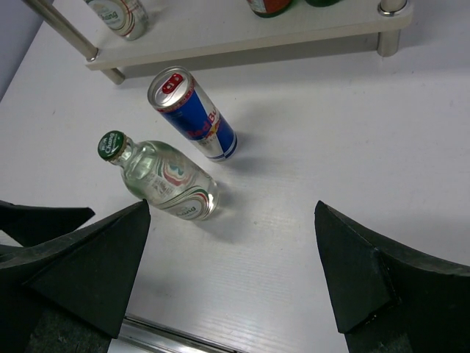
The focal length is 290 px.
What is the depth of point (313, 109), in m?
0.38
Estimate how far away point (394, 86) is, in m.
0.35
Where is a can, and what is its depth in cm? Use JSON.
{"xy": [175, 95], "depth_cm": 28.8}
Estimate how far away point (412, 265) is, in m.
0.07
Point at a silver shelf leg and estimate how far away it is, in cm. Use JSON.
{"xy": [76, 42], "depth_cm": 45.9}
